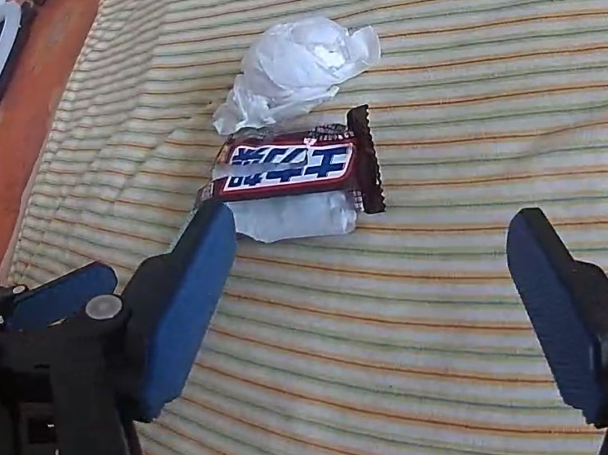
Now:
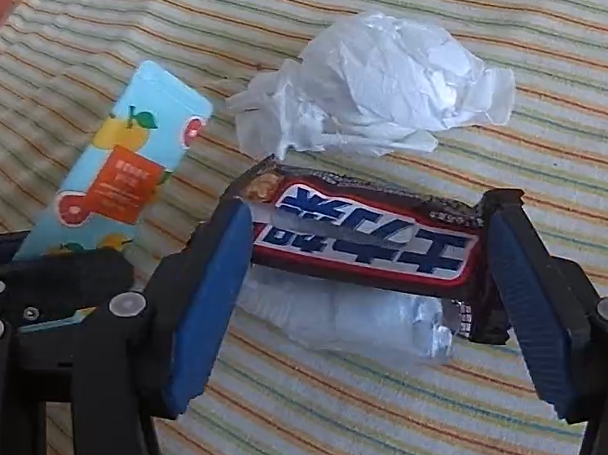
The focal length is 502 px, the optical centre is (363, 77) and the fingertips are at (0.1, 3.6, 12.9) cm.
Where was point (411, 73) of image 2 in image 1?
[301, 53]
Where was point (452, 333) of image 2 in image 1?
[354, 211]
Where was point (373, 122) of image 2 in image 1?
[293, 91]
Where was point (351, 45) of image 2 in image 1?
[262, 50]
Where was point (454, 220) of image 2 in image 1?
[335, 137]
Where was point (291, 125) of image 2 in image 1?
[248, 113]
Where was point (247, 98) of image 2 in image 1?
[220, 108]
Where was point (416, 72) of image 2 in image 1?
[303, 51]
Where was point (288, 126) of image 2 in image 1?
[246, 114]
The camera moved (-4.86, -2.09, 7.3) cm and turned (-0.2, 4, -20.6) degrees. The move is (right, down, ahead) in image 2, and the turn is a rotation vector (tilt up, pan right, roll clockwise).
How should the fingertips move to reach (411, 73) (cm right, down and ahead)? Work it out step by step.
Same point in image 1: (301, 53)
Lens distortion: small
With the camera's turn undone = (301, 53) rotated by (0.2, -4, 20.6) degrees = (279, 24)
Disparity in x = 279 - 411 = -132 px
Pixels from centre = 279 - 363 = -84 px
Depth = (focal length * move right - pixels from centre * move ahead) / disparity = (502 * (-4.86) - (-84) * 7.3) / (-132) = (-2439.72 - (-613.2)) / (-132) = -1826.52 / (-132) = 13.8 cm
Right of the camera = (x - centre x) * depth / focal length = (411 - 363) * 13.8 / 502 = 1.3 cm
Down from the camera = (y - centre y) * depth / focal length = (73 - 77) * 13.8 / 502 = -0.1 cm
Offset = (right, down, depth) - fingertips = (1.3, -0.1, 13.8) - (0.1, 3.6, 12.9) = (1.2, -3.7, 0.9) cm
Would the fingertips close on that exact spot? no
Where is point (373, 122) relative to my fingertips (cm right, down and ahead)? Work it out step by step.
Same point in image 1: (293, 91)
Lens distortion: small
With the camera's turn undone = (293, 91) rotated by (0.2, -4, 20.6) degrees = (257, 57)
Disparity in x = 257 - 373 = -116 px
Pixels from centre = 257 - 363 = -106 px
Depth = (focal length * move right - pixels from centre * move ahead) / disparity = (502 * (-4.86) - (-106) * 7.3) / (-116) = (-2439.72 - (-773.8)) / (-116) = -1665.92 / (-116) = 14.4 cm
Right of the camera = (x - centre x) * depth / focal length = (373 - 363) * 14.4 / 502 = 0.3 cm
Down from the camera = (y - centre y) * depth / focal length = (122 - 77) * 14.4 / 502 = 1.3 cm
Offset = (right, down, depth) - fingertips = (0.3, 1.3, 14.4) - (0.1, 3.6, 12.9) = (0.2, -2.3, 1.5) cm
Would the fingertips close on that exact spot? no
